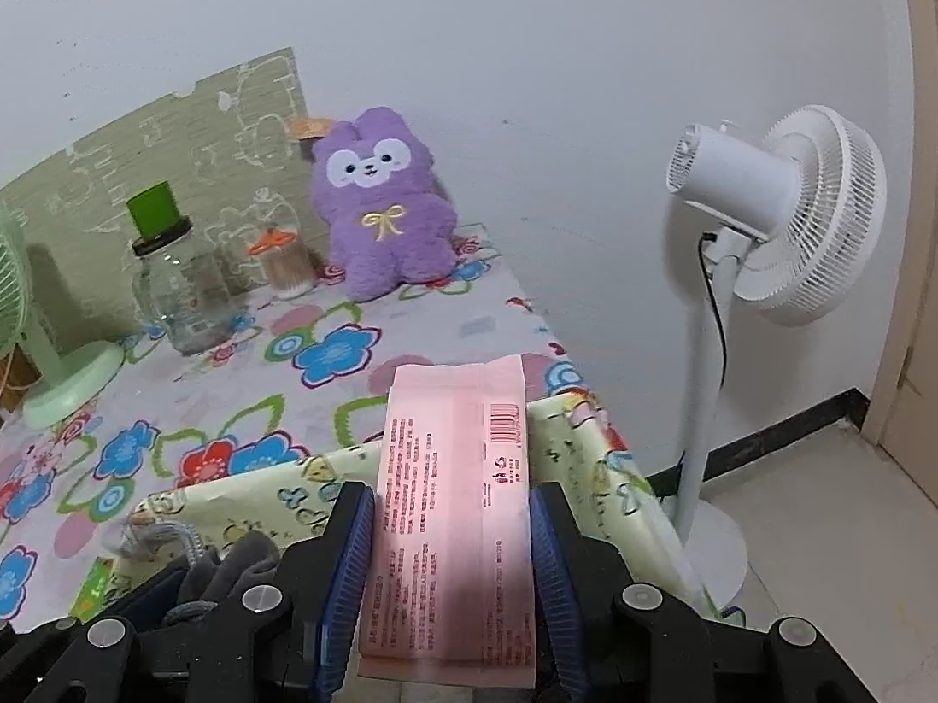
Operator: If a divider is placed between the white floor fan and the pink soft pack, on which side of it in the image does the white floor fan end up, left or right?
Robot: right
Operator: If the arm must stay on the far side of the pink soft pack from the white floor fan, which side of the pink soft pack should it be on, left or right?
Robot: left
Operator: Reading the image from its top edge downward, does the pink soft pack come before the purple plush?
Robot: no
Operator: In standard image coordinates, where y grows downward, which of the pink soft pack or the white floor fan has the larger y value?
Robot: the pink soft pack
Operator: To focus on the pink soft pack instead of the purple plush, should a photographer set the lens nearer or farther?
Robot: nearer
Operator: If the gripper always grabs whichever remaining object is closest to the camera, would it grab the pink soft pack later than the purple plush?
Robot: no
